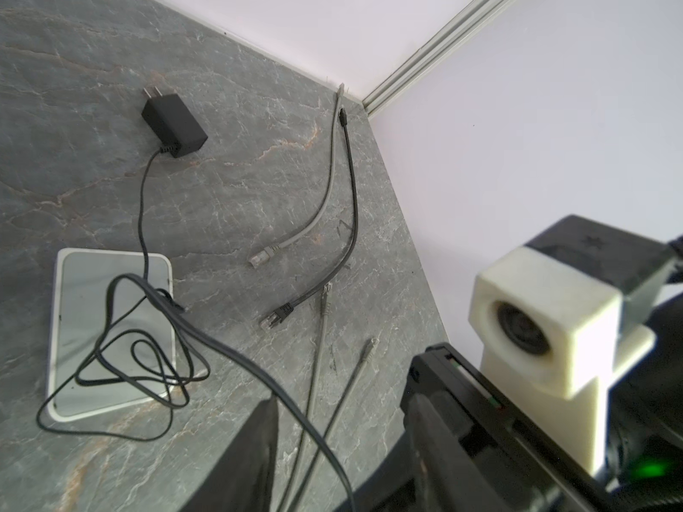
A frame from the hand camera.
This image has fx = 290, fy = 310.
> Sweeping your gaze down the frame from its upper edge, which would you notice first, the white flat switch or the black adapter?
the black adapter
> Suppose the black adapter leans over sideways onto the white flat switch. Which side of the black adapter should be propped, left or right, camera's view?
left
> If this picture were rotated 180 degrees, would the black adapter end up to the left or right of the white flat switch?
left
